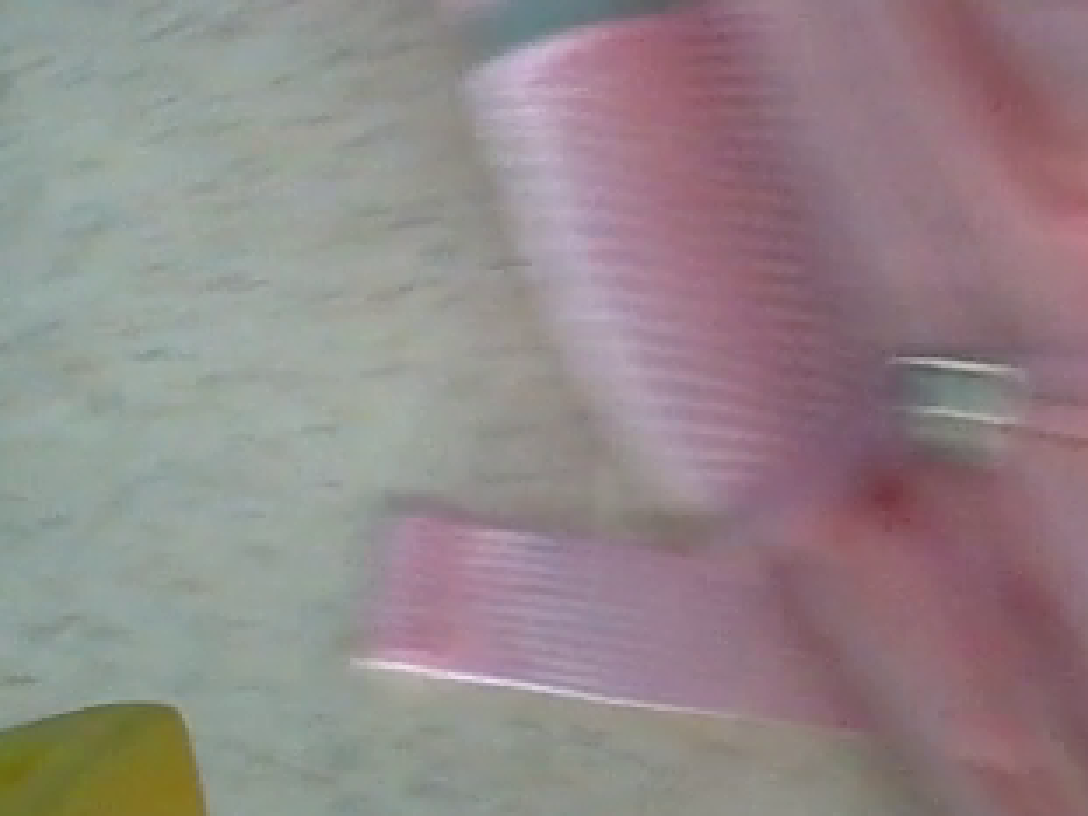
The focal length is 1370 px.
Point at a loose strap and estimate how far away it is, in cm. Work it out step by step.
Location: (606, 628)
Endpoints: (372, 590), (792, 642)
Apparent span = sqrt((792 - 372)^2 + (642 - 590)^2) = 423 px
Real span: about 7.3 cm
Distance from the camera = focal length * real span / apparent span = 1370 * 7.3 / 423 = 23.6 cm
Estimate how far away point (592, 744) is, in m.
0.231
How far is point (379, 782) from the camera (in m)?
0.225
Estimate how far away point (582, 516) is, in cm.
23.7
